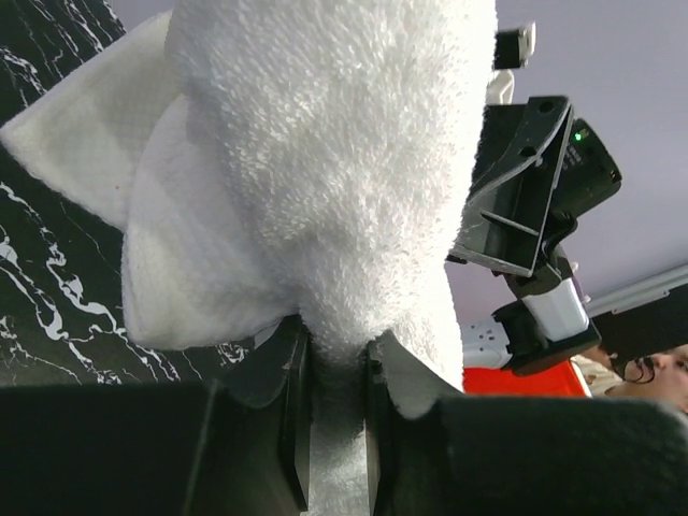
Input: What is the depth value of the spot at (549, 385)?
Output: 71.4 cm.
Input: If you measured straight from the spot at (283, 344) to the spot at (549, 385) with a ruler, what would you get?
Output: 73.9 cm.
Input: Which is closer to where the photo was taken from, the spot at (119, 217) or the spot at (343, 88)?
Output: The spot at (343, 88).
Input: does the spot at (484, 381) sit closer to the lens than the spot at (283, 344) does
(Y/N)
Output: N.
